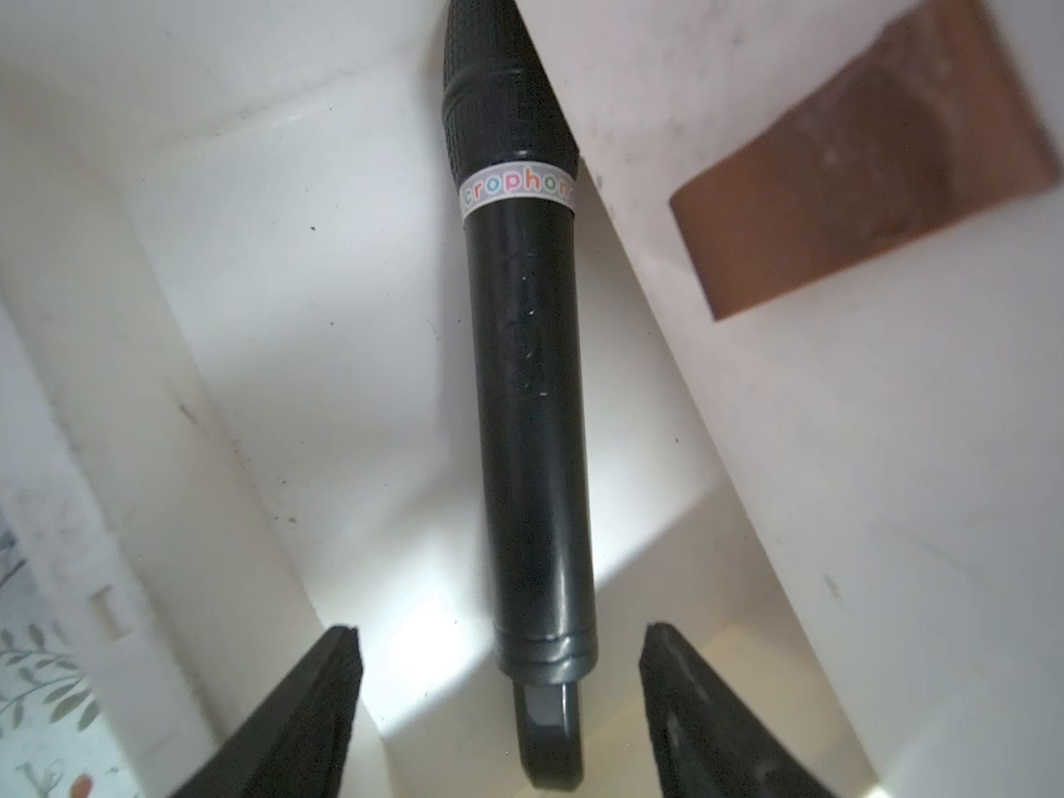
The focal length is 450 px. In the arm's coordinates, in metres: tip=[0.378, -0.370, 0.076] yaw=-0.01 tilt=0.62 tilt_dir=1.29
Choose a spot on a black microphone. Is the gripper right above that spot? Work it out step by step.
Black microphone: pixel (510, 142)
Going straight down, the gripper lands at: (489, 594)
Gap right in the picture ≈ 0.003 m
Gap up in the picture ≈ 0.121 m
Picture right, in the arm's axes = (cos(yaw), sin(yaw)) = (cos(-0.01), sin(-0.01)) = (1.000, -0.010)
Picture up, in the arm's axes = (-sin(yaw), cos(yaw)) = (0.010, 1.000)
Move = gap right × picture right + gap up × picture up = 0.003 × (1.000, -0.010) + 0.121 × (0.010, 1.000) = (0.004, 0.121) m
Target = tip + move = (0.378, -0.370) + (0.004, 0.121) = (0.382, -0.249) m
Length of the move = √(0.004² + 0.121²) = 0.121 m
Lined up (within 0.02 m)? 0.121 ≥ 0.02, so no
